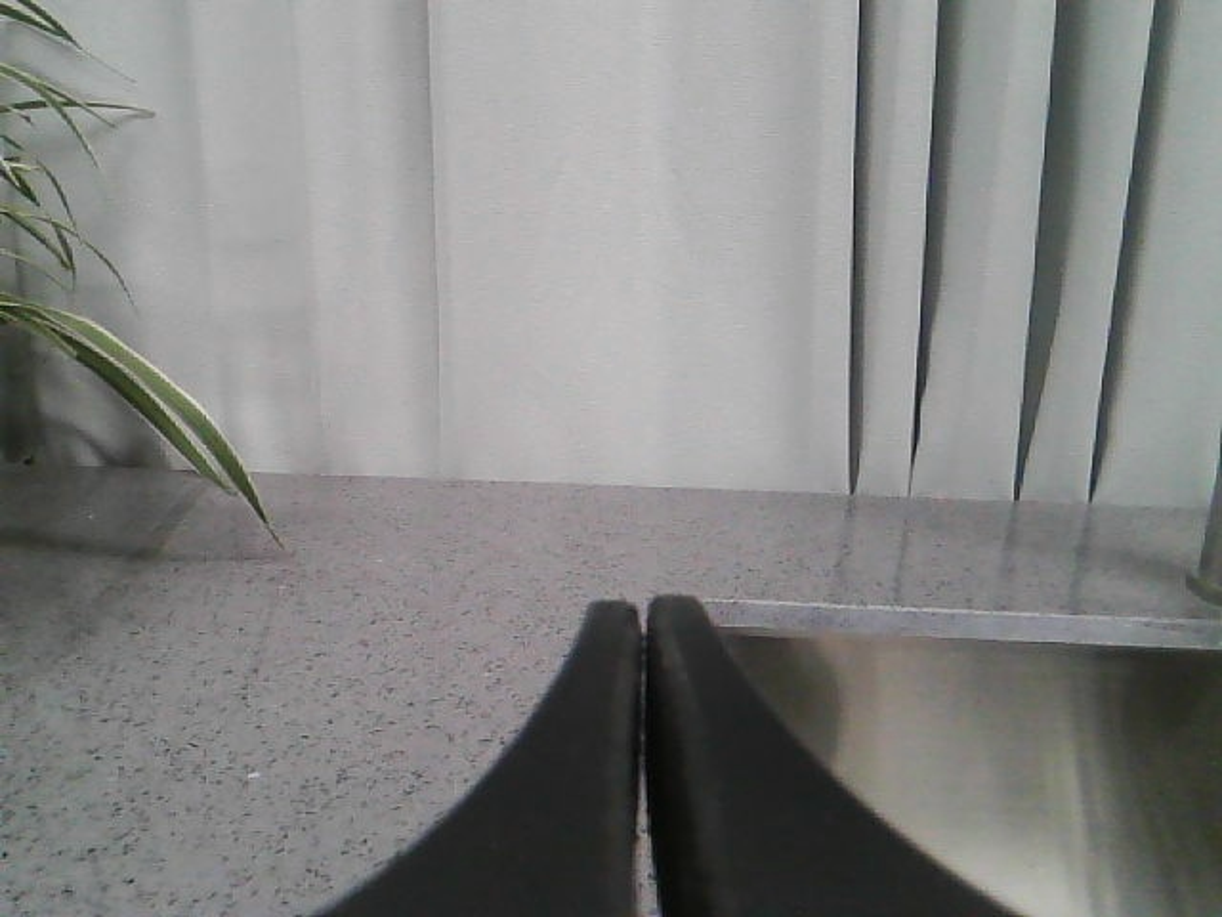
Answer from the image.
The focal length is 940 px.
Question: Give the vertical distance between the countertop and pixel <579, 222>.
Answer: 16.9 cm

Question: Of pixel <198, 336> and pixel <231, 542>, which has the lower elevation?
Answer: pixel <231, 542>

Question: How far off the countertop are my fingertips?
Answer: 14.3 cm

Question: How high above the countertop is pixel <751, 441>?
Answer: 3.2 cm

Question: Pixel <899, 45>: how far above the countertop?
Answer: 27.5 cm

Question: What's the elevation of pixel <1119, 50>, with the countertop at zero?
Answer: 27.5 cm

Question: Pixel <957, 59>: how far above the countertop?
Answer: 26.8 cm

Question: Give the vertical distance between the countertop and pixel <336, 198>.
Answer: 17.9 cm

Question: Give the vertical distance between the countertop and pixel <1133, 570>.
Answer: 0.0 cm

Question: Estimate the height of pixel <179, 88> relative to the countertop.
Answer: 24.1 cm

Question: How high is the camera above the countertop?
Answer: 20.2 cm

